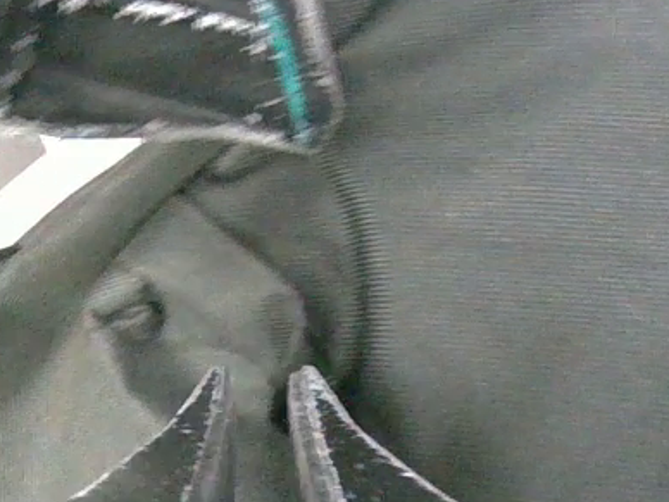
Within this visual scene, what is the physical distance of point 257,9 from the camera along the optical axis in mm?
138

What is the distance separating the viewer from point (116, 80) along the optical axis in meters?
0.130

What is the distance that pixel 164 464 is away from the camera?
0.299ft

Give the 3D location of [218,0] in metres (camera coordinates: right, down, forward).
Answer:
(-0.021, -0.044, 0.133)

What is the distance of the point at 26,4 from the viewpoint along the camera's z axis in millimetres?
103

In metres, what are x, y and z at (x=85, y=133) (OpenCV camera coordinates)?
(-0.043, -0.020, 0.127)

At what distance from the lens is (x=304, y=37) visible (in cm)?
14.8

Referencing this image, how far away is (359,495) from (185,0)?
8.9 cm

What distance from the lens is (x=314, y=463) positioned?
0.308 feet

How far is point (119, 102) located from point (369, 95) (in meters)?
0.106

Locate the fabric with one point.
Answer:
(302, 313)

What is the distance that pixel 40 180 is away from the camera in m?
0.286

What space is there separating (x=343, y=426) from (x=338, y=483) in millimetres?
23

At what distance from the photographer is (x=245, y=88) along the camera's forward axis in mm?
149
